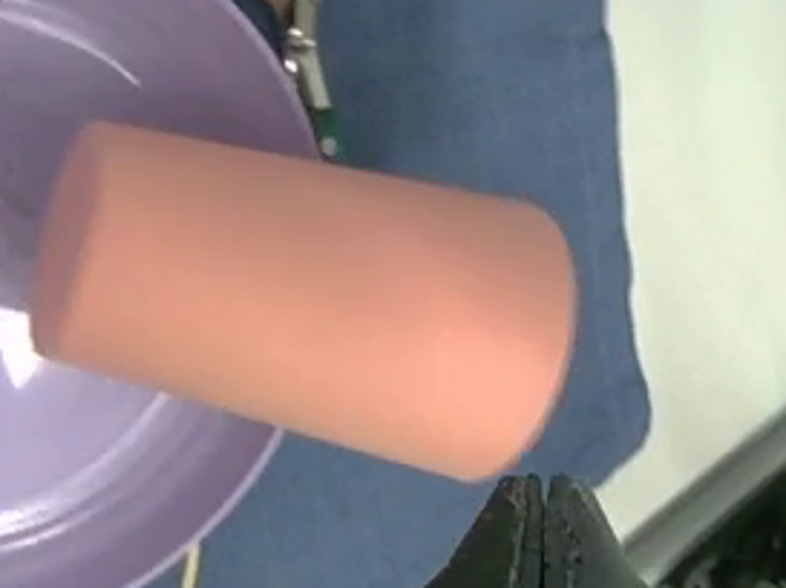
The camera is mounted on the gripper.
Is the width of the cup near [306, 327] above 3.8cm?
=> Yes
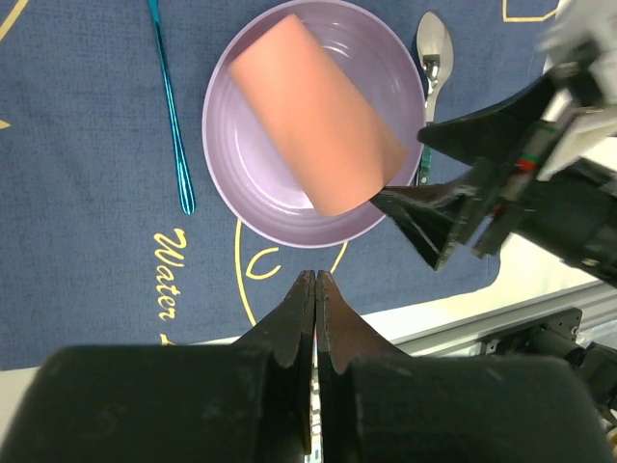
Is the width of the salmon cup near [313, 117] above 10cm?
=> No
